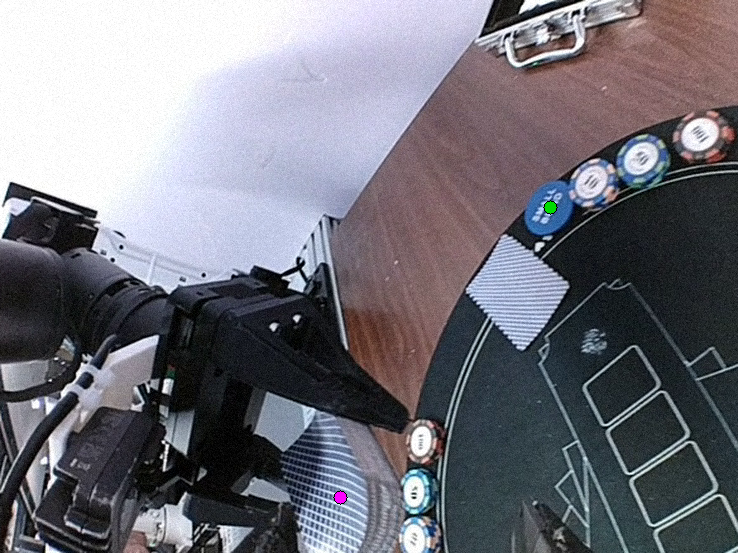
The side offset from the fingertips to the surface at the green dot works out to 12 cm to the right.
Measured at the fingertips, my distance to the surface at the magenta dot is 6 cm.
